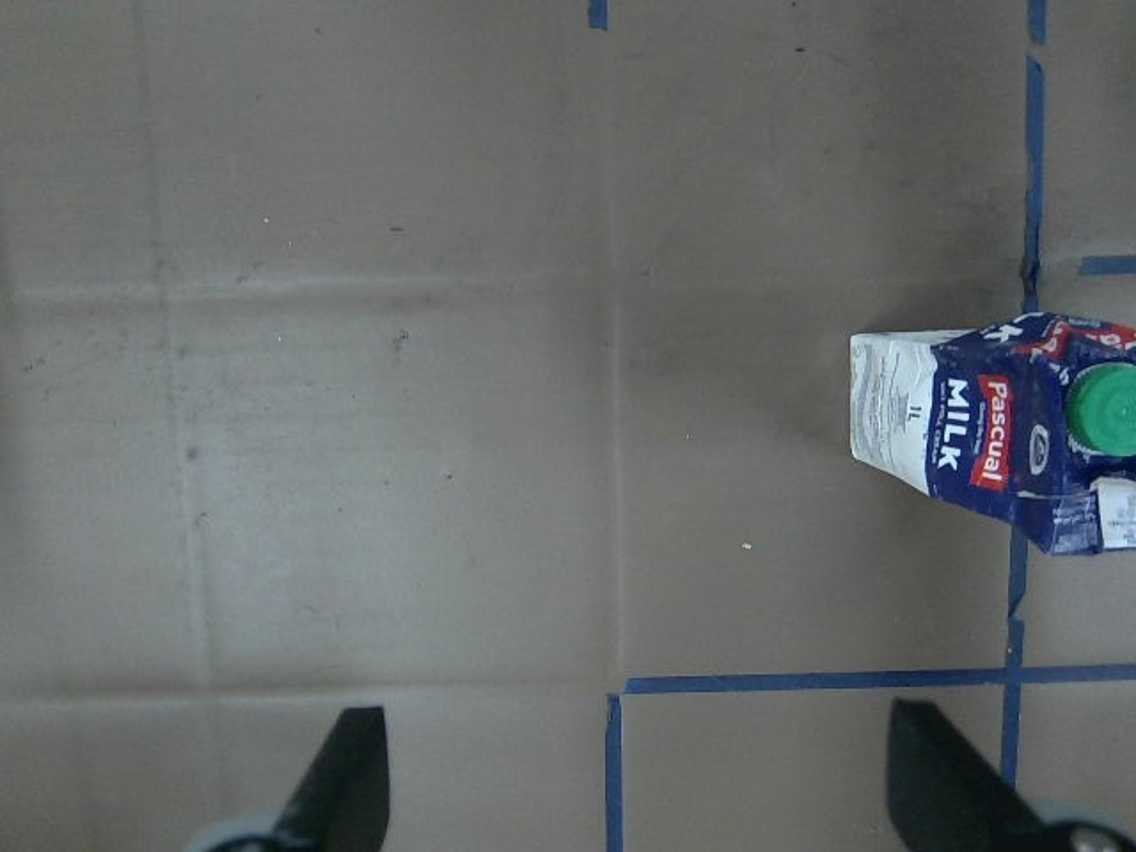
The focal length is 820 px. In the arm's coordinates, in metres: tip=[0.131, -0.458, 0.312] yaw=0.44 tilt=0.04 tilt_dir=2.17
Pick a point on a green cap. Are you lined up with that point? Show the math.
Green cap: at (1103, 398)
Going straight down, the gripper lands at: (601, 494)
Offset right in the image ≈ 0.165 m
Offset up in the image ≈ 0.058 m
Image right, in the arm's axes = (cos(yaw), sin(yaw)) = (cos(0.44), sin(0.44)) = (0.905, 0.426)
Image up, in the arm's axes = (-sin(yaw), cos(yaw)) = (-0.426, 0.905)
Move = offset right × image right + offset up × image up = 0.165 × (0.905, 0.426) + 0.058 × (-0.426, 0.905) = (0.125, 0.123) m
Target = tip + move = (0.131, -0.458) + (0.125, 0.123) = (0.256, -0.335) m
Distance to move = √(0.125² + 0.123²) = 0.175 m
Lined up (within 0.02 m)? 0.175 ≥ 0.02, so no
